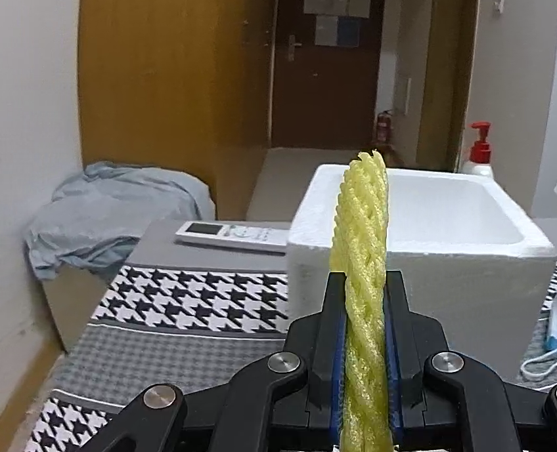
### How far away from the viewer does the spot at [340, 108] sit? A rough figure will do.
385 centimeters

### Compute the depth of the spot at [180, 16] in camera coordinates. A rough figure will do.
129 centimeters

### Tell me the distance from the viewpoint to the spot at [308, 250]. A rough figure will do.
24 centimeters

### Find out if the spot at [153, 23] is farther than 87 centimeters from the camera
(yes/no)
yes

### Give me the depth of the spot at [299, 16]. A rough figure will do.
350 centimeters

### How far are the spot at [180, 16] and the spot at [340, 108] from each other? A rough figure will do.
278 centimeters

